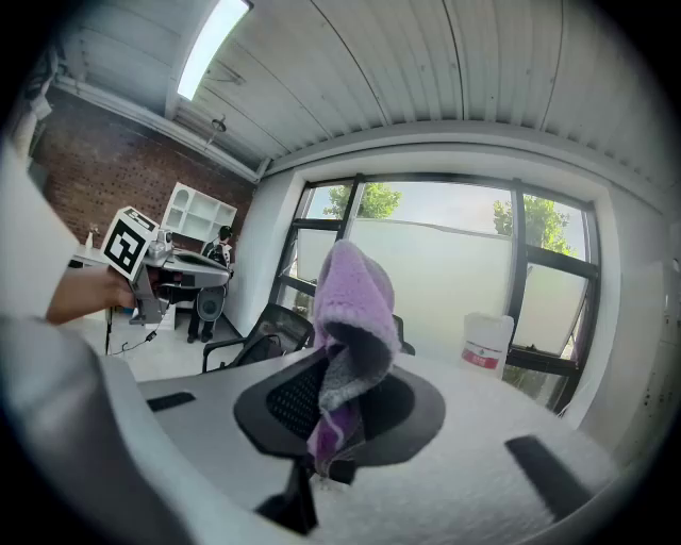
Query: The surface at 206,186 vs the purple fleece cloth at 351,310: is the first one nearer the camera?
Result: Nope
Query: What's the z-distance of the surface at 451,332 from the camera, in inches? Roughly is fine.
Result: 44 in
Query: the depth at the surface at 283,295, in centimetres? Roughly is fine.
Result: 232 cm
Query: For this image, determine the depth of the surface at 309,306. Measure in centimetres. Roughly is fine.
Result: 213 cm
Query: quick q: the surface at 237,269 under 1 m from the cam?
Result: Nope
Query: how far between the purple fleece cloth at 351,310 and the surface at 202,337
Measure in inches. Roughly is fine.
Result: 100 in
